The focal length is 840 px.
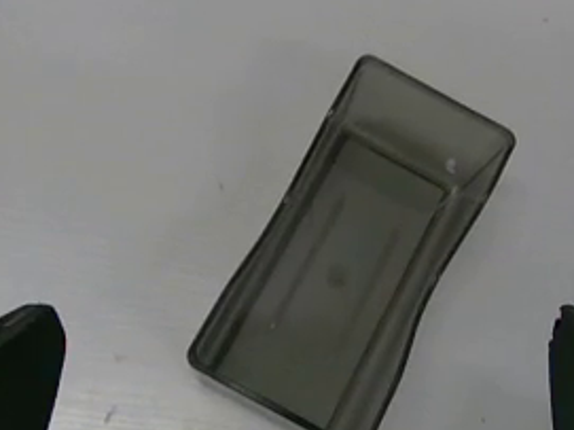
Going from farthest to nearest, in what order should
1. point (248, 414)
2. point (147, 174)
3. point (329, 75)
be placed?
point (329, 75) → point (147, 174) → point (248, 414)

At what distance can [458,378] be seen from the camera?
398 mm

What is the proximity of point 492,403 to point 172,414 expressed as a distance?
152mm

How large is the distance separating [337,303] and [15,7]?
22.3 centimetres

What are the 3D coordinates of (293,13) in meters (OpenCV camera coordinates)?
(0.004, -0.108, 0.449)

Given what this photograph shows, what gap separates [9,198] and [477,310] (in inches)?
9.17

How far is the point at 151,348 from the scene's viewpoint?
38.5 centimetres

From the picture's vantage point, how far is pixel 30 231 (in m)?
0.395

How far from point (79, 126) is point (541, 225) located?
0.240 metres

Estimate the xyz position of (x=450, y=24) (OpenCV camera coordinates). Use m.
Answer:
(0.090, -0.105, 0.459)

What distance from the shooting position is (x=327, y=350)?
15.54 inches

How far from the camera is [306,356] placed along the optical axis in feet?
1.287

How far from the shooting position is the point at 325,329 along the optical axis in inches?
15.66

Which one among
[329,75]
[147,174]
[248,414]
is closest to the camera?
[248,414]

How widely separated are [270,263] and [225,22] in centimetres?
13.3

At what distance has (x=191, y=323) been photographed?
0.391m

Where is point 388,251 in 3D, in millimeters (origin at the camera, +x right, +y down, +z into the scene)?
(51, 18, 414)

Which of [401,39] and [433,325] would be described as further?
[401,39]

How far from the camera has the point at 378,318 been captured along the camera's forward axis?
0.403 m

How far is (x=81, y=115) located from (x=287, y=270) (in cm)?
12.7

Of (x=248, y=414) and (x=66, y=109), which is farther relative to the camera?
(x=66, y=109)

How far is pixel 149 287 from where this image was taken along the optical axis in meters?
0.394

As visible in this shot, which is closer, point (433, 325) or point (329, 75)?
point (433, 325)
